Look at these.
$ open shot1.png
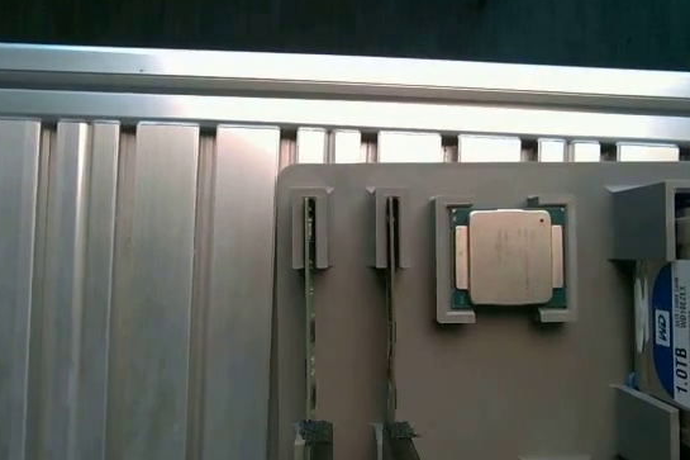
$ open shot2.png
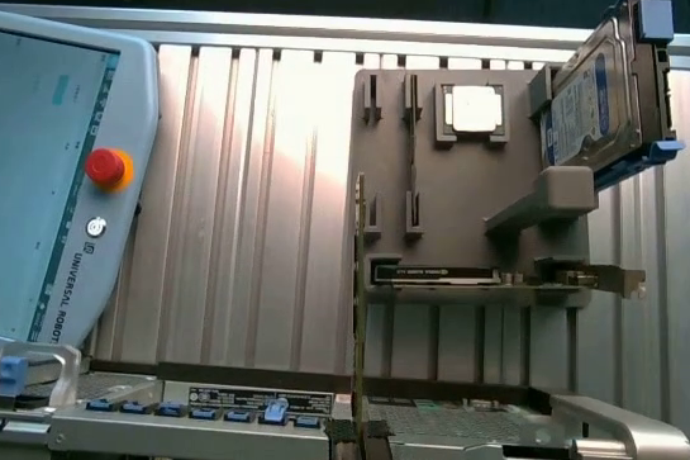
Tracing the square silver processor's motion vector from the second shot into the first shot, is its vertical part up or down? down
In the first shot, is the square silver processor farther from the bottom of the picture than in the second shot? no
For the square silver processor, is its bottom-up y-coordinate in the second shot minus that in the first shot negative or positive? positive
